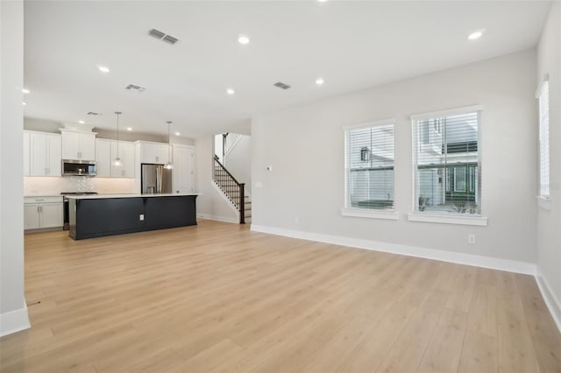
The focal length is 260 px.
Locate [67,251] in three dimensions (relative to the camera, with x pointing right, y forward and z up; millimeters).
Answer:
(-3851, 4785, -1183)

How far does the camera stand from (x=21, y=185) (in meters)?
2.21

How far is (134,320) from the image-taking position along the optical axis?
233 cm

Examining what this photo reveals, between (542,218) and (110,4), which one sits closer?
(110,4)

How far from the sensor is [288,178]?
6246mm

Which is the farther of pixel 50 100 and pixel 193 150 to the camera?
pixel 193 150

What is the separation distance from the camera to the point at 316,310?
2523 millimetres

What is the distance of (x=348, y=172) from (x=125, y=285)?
13.6ft

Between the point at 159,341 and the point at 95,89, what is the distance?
193 inches

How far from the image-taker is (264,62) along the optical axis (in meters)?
3.88

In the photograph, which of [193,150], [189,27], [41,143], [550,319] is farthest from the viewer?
[193,150]

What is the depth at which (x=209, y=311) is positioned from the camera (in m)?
2.51

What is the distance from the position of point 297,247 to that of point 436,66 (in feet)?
12.5

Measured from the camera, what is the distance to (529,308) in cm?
258

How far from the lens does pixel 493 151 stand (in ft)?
12.4

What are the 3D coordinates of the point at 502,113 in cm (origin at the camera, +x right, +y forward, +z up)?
(313, 372, 103)

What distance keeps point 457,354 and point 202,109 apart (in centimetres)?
629

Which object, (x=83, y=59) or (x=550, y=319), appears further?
(x=83, y=59)

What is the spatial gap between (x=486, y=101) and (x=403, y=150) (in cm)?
129

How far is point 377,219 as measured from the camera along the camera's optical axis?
4.87m

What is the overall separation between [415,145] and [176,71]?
4124mm

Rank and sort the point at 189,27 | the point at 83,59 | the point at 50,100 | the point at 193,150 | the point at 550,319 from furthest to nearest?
1. the point at 193,150
2. the point at 50,100
3. the point at 83,59
4. the point at 189,27
5. the point at 550,319

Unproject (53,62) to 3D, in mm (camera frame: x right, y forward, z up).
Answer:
(-3309, 3857, 1812)
